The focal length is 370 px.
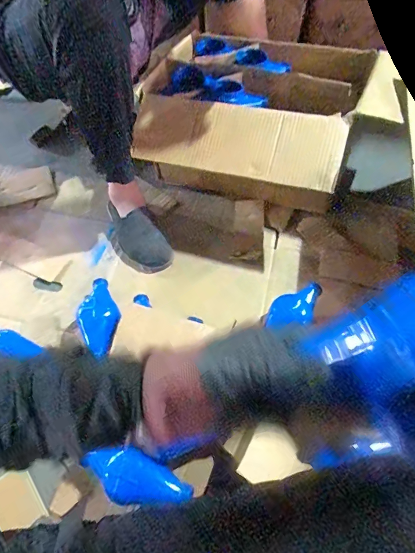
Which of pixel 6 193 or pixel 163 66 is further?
pixel 6 193

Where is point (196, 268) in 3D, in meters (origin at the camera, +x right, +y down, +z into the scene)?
(-0.027, -0.020, 0.876)

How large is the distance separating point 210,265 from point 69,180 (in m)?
0.50

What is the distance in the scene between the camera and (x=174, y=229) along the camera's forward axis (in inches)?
38.41

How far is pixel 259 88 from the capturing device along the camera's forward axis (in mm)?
841

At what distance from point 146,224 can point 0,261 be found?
0.37 m

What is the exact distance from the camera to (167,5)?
86.3 cm

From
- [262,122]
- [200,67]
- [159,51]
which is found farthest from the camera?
[159,51]

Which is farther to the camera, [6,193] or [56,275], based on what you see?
[6,193]

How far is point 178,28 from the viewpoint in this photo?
933mm

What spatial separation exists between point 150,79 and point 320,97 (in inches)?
15.91

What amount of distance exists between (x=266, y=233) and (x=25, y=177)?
2.296ft

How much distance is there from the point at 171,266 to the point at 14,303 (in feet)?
1.24

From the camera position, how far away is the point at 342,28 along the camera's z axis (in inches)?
42.46

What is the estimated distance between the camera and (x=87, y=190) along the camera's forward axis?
1.04 m

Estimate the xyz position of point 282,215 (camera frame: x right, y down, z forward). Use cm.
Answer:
(19.4, -15.8, 94.8)

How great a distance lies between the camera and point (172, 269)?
2.871 feet

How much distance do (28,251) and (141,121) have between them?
1.406 feet

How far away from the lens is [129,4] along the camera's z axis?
2.617 feet

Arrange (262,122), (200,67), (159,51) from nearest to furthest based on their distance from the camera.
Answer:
(262,122) < (200,67) < (159,51)

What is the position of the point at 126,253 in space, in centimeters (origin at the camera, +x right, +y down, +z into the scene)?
(-20.0, -5.8, 89.8)

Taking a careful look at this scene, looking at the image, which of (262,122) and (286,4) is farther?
(286,4)

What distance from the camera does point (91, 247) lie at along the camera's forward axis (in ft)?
3.01
